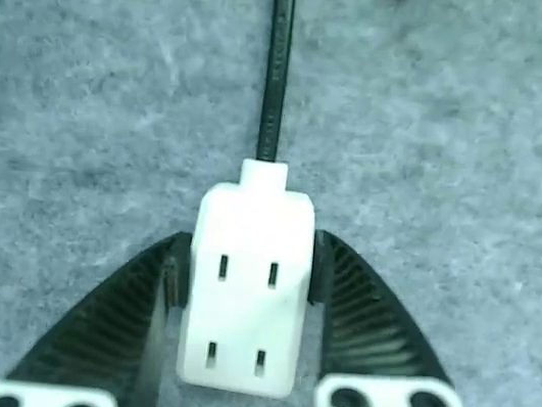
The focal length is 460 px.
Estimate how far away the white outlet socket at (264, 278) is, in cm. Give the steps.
Actual size ≈ 3.0 cm
Opposite edges: (191, 268), (308, 284)
Size in pixels = √((308 - 191)² + (284 - 268)²) = 118 px
Depth = focal length × actual size / size in pixels = 460 × 3.0 / 118 = 11.7 cm
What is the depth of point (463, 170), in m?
0.12
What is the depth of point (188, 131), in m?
0.12
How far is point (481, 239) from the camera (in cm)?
12.3
